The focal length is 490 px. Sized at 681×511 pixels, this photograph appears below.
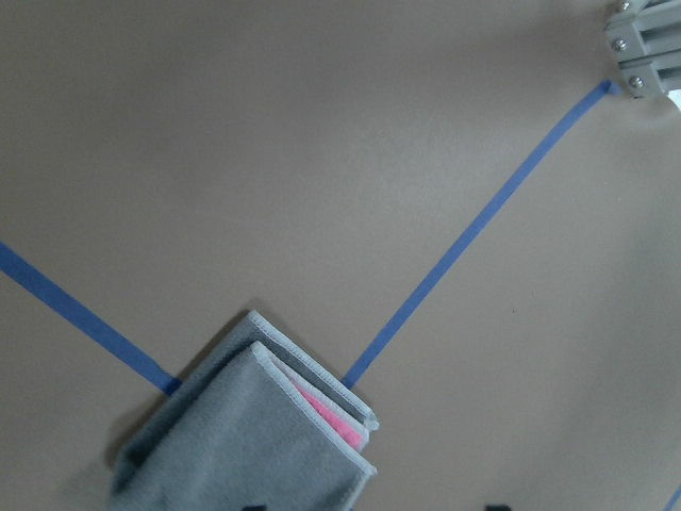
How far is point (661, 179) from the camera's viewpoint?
0.411 meters

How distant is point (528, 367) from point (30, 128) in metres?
0.359

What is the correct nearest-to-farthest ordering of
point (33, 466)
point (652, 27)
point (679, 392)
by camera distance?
1. point (33, 466)
2. point (652, 27)
3. point (679, 392)

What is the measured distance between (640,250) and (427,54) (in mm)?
257

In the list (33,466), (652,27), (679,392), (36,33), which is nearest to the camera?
(36,33)

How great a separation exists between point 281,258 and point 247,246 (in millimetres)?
21

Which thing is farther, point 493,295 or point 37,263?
point 493,295

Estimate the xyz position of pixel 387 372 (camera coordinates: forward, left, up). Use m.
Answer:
(0.329, -0.032, -0.076)

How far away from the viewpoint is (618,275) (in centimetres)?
40.8

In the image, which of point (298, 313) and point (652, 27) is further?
point (652, 27)

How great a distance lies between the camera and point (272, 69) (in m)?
0.268

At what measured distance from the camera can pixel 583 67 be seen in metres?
0.357

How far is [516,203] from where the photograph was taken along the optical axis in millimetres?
352

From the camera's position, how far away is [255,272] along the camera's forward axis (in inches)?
11.10

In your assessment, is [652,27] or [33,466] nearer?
[33,466]

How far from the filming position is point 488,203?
1.122ft

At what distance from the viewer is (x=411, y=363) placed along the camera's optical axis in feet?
1.104

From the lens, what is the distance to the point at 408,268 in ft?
1.061

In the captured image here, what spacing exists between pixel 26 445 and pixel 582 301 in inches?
15.24

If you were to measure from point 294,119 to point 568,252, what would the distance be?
239 millimetres

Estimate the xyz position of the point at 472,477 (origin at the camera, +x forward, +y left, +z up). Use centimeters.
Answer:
(37.7, -10.1, -16.8)

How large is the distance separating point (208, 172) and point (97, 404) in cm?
13.4

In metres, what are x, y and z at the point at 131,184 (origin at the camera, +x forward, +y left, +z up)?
(0.248, 0.105, 0.037)
